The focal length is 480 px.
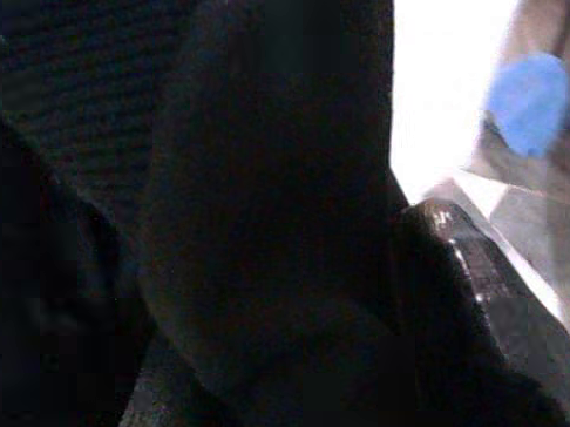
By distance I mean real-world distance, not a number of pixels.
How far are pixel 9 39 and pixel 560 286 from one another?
2.899 feet

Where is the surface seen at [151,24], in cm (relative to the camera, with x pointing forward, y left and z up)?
(5.5, 1.6, 2.2)

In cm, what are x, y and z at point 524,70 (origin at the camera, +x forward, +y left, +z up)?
(90.1, -47.2, 28.0)

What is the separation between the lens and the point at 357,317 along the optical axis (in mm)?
62

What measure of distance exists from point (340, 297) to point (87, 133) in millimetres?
38

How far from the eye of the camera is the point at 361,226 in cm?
6.5

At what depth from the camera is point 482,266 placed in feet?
0.219

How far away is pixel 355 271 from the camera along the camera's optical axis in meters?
0.064

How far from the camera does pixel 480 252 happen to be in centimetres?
7.0

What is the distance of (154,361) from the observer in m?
0.065

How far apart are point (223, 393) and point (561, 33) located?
1134 mm

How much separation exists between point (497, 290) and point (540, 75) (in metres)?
0.969

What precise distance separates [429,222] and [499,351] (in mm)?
28

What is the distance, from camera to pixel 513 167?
0.892 metres

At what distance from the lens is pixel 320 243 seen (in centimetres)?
6.2

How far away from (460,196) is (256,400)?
0.873 metres

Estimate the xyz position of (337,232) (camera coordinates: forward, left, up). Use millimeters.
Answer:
(63, -7, -3)

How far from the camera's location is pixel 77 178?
0.200 ft
